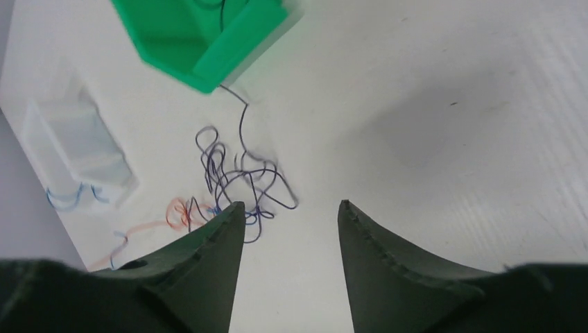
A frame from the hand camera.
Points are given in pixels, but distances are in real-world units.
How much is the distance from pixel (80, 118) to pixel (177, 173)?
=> 191 millimeters
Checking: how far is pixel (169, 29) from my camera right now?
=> 289 millimeters
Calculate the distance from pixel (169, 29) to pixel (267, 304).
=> 346 millimeters
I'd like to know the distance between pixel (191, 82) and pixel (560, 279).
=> 302 millimeters
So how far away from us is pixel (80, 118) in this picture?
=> 461 millimeters
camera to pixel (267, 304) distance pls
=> 400 millimeters
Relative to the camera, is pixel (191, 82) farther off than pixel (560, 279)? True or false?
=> True
